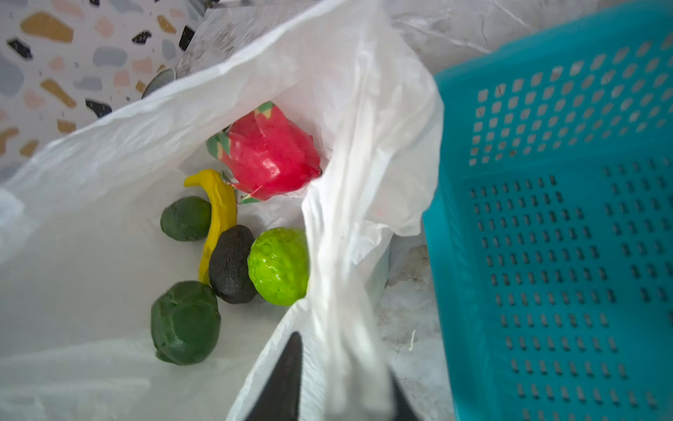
- What's the z-distance of the spot at (392, 272) from the camera?
- 0.234 m
- How far off is the spot at (506, 224) from whoever took this picture?
- 0.210 m
- the depth at the spot at (288, 378)?
- 0.069 m
